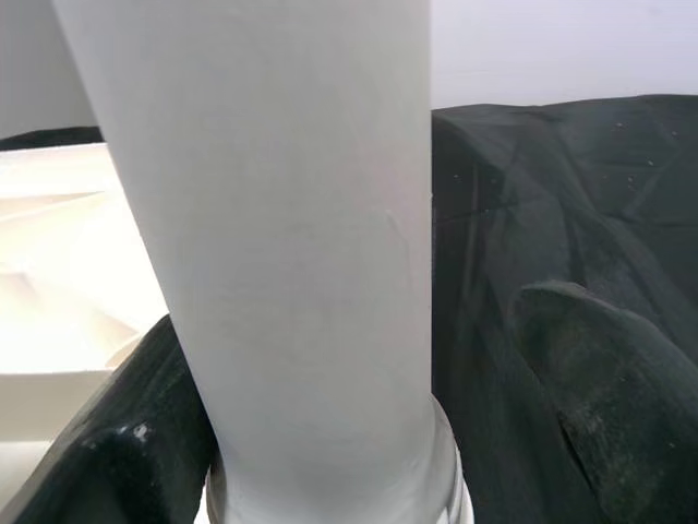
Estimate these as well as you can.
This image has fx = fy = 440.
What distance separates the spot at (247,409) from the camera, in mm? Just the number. 60
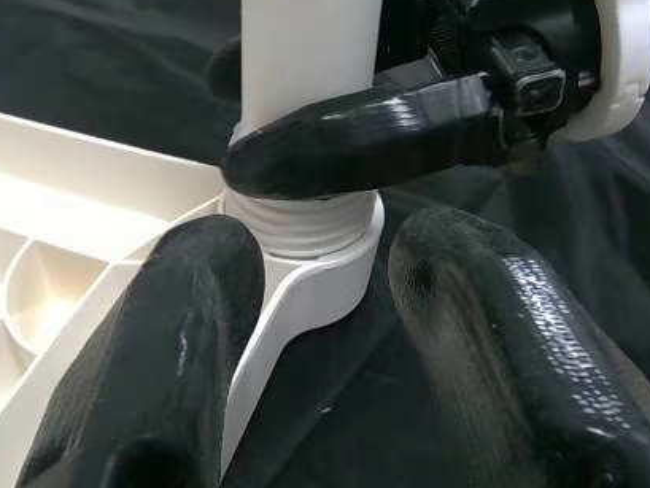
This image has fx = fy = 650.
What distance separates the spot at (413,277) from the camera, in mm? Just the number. 92
